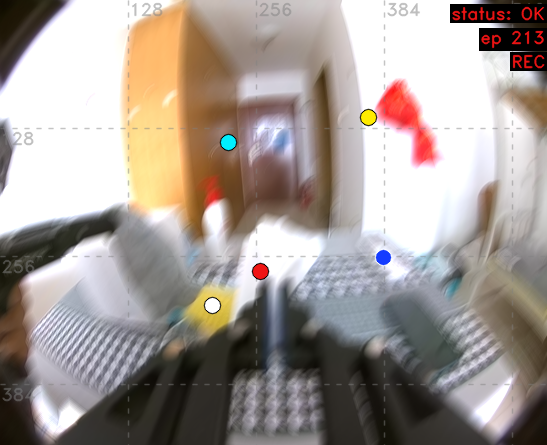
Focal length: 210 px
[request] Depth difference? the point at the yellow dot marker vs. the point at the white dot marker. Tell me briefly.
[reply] Roughly 0.831 m.
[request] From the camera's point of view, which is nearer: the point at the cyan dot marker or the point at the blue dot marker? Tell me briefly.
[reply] The point at the blue dot marker, I think.
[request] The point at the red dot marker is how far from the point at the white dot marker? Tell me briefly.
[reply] The distance is about 0.182 m.
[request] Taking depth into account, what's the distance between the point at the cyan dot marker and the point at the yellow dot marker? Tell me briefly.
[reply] 1.966 m
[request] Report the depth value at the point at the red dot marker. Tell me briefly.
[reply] Depth: 0.140 m.
